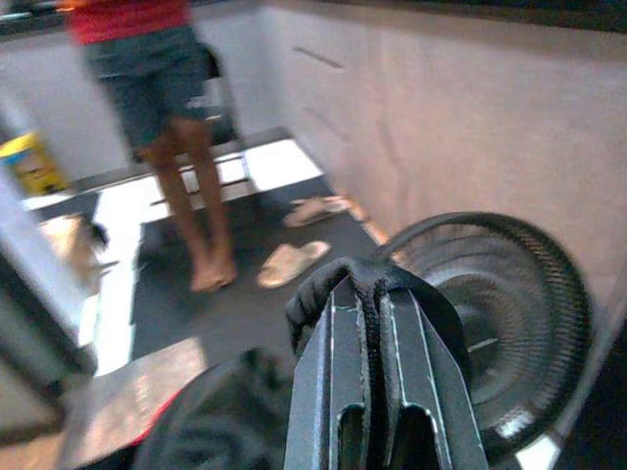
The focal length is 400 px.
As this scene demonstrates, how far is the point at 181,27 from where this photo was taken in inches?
40.84

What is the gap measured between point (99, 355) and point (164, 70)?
2.573ft

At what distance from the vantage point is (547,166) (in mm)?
617

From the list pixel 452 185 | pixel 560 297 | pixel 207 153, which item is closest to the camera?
pixel 560 297

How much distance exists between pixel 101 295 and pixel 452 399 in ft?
4.59

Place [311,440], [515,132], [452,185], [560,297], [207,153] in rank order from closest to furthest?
[311,440] → [560,297] → [515,132] → [452,185] → [207,153]

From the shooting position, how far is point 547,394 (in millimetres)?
519

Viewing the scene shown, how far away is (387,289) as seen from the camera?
0.09 metres

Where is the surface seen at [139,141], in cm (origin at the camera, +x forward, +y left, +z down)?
(113.8, 50.6, -26.4)

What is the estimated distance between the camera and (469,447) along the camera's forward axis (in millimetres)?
60

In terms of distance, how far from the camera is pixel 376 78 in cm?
104.8

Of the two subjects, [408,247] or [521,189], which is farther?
[521,189]

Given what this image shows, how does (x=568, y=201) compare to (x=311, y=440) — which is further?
(x=568, y=201)

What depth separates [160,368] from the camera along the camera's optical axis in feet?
3.31

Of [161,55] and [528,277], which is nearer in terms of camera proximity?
[528,277]

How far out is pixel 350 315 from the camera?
0.08 meters

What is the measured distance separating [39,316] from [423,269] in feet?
2.84

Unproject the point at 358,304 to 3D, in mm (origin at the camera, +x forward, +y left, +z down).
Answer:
(86, -9, 15)

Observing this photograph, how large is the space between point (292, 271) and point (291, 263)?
0.03 meters

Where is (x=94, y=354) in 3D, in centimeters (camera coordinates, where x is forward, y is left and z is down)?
(104.9, 58.6, 32.0)

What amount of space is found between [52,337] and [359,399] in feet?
3.57

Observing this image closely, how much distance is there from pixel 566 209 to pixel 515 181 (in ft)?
0.33

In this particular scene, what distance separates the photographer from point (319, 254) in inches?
50.65
